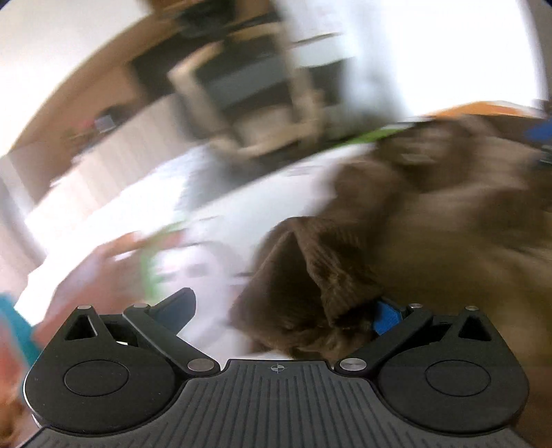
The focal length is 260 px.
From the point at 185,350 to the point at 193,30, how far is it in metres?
1.068

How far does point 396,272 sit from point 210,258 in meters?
0.213

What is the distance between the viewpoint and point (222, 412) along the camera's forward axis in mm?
43

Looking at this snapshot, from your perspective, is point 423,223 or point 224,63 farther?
point 224,63

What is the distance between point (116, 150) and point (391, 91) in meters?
1.551

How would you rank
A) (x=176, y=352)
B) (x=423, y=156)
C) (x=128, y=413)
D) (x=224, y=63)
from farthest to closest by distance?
(x=224, y=63)
(x=423, y=156)
(x=176, y=352)
(x=128, y=413)

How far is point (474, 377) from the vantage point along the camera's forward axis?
0.046 metres

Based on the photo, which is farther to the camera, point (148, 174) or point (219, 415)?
point (148, 174)

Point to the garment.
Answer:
(311, 276)

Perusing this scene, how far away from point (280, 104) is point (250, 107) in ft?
0.401

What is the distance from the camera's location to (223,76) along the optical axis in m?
0.866

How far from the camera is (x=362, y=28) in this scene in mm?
971

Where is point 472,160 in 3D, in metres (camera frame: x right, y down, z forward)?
(0.218, -0.079, 0.230)

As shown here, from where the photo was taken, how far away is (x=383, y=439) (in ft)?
0.116

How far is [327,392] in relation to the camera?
5.1 cm

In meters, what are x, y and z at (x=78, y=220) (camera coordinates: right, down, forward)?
(-1.378, -0.061, 1.355)

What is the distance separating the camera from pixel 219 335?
21.0 centimetres

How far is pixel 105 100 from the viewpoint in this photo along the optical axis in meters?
1.424
